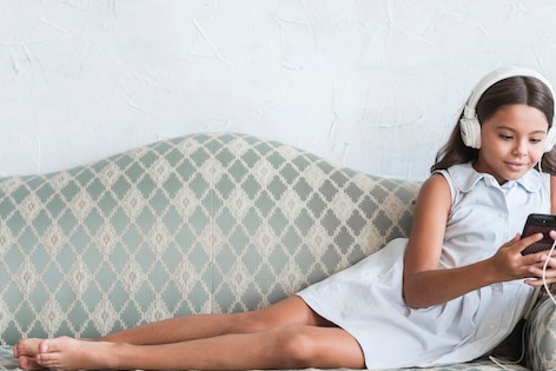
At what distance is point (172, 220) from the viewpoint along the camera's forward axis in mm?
2737

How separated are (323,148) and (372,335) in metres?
0.85

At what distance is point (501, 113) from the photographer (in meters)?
2.39

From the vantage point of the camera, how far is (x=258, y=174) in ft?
9.09

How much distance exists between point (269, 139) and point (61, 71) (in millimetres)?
734

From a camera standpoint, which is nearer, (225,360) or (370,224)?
(225,360)

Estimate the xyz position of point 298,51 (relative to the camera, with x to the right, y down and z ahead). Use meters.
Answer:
(0.07, -0.43, 2.98)

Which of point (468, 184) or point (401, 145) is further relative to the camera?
point (401, 145)

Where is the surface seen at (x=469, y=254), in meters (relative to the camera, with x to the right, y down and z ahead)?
(0.51, 0.18, 2.44)

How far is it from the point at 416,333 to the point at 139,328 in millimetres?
728

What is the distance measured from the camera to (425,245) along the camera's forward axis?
2418 millimetres

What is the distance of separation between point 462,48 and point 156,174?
105 cm

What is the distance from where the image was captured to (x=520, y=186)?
8.16 feet

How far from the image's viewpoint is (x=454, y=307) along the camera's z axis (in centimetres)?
237

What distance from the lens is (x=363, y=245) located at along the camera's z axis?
2.67 meters

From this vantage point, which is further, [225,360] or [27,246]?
[27,246]

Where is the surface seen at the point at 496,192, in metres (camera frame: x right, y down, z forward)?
(0.59, 0.02, 2.48)

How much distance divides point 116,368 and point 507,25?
1612 millimetres

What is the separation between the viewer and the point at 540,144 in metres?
2.40

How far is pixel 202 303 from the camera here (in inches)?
106

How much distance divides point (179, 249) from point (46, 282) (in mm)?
403
